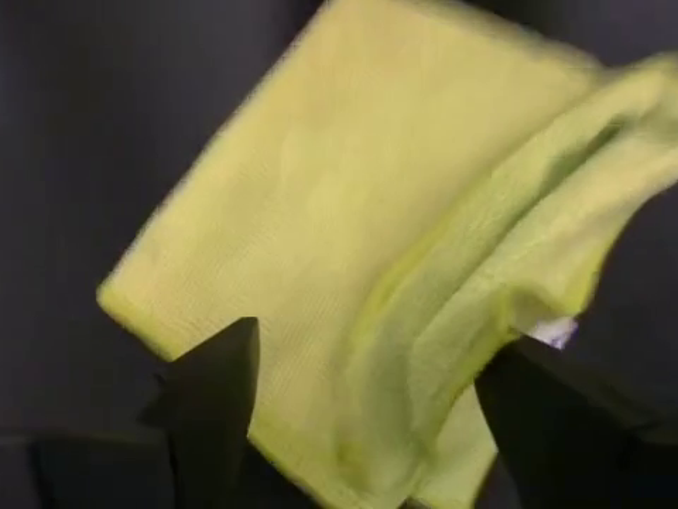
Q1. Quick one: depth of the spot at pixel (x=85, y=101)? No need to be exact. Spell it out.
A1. eighteen centimetres

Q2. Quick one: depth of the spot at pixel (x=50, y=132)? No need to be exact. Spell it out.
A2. seventeen centimetres

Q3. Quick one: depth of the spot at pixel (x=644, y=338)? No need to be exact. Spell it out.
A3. fifteen centimetres

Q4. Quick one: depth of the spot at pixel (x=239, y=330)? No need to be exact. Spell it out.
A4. ten centimetres

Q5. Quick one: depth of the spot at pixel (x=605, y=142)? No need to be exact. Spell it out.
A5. fourteen centimetres

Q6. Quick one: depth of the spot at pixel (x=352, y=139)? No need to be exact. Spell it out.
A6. sixteen centimetres

